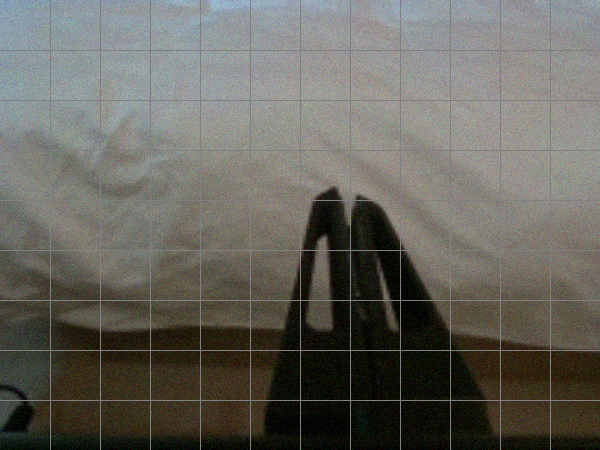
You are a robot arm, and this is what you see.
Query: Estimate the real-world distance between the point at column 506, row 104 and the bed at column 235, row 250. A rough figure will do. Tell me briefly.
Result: approx 33 cm
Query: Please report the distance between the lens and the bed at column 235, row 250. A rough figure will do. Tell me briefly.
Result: Looks like 42 cm.
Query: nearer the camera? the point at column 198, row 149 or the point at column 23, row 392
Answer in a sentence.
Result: The point at column 198, row 149 is closest.
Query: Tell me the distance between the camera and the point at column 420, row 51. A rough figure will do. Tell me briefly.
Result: 53 cm, roughly.
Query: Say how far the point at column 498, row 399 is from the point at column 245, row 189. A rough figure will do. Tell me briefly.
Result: Roughly 71 cm.
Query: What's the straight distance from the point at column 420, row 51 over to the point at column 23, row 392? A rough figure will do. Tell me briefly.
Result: Close to 92 cm.
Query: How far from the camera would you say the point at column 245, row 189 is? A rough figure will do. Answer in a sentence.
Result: The point at column 245, row 189 sits about 40 cm away.
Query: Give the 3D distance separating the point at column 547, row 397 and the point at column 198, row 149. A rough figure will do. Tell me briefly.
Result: Estimated: 83 cm.
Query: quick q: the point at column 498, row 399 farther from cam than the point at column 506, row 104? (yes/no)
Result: Yes
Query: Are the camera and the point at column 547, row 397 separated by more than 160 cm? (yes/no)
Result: No
